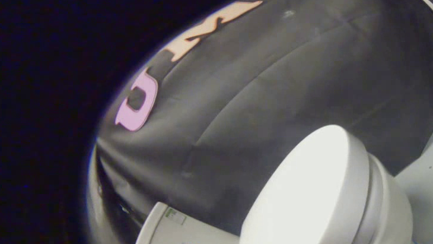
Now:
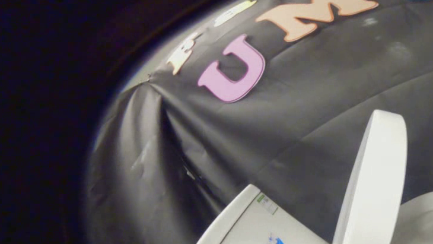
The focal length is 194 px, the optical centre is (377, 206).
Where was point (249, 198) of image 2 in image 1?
[158, 215]
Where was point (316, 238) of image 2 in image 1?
[226, 236]
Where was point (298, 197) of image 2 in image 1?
[213, 201]
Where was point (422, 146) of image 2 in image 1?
[308, 116]
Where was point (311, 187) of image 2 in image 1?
[219, 187]
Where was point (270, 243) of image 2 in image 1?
out of view
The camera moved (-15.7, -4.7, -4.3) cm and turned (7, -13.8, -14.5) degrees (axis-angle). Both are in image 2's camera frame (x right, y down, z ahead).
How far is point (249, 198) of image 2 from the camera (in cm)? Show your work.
Match in image 1: (158, 215)
Lens distortion: too large to triangulate
Estimated depth ≈ 42.8 cm
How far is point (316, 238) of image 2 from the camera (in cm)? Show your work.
Match in image 1: (226, 236)
Lens distortion: too large to triangulate
Estimated depth ≈ 56.6 cm
